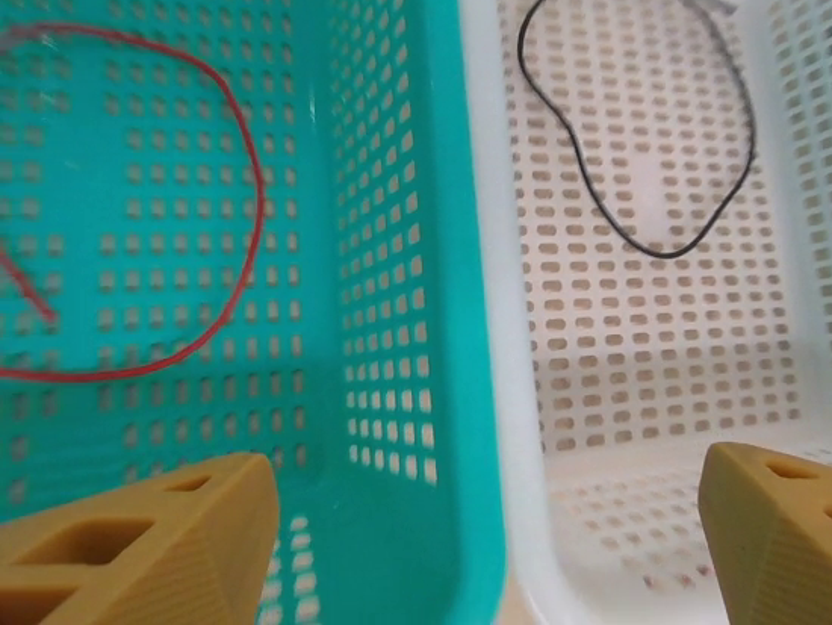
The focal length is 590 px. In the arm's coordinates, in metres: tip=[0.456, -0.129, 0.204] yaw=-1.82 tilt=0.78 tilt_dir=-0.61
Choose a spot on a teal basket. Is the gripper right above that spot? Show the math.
Teal basket: pixel (348, 371)
Spot straight below the gripper: (355, 440)
Gap right in the image: about -0.003 m
Gap up in the image: about 0.027 m
Image right, in the arm's axes = (cos(yaw), sin(yaw)) = (cos(-1.82), sin(-1.82)) = (-0.247, -0.969)
Image up, in the arm's axes = (-sin(yaw), cos(yaw)) = (0.969, -0.247)
Move = gap right * image right + gap up * image up = -0.003 * (-0.247, -0.969) + 0.027 * (0.969, -0.247) = (0.027, -0.004) m
Target = tip + move = (0.456, -0.129) + (0.027, -0.004) = (0.483, -0.133) m
Distance to move = sqrt(0.027^2 + (-0.004)^2) = 0.027 m
Lined up (within 0.02 m)? 0.027 >= 0.02, so no
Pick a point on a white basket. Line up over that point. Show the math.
White basket: pixel (805, 336)
Spot straight below the gripper: (355, 440)
Gap right in the image: about 0.253 m
Gap up in the image: about 0.054 m
Image right, in the arm's axes = (cos(yaw), sin(yaw)) = (cos(-1.82), sin(-1.82)) = (-0.247, -0.969)
Image up, in the arm's axes = (-sin(yaw), cos(yaw)) = (0.969, -0.247)
Move = gap right * image right + gap up * image up = 0.253 * (-0.247, -0.969) + 0.054 * (0.969, -0.247) = (-0.010, -0.258) m
Target = tip + move = (0.456, -0.129) + (-0.010, -0.258) = (0.446, -0.387) m
Distance to move = sqrt((-0.010)^2 + (-0.258)^2) = 0.258 m
Already lined up (within 0.02 m)? 0.258 >= 0.02, so no
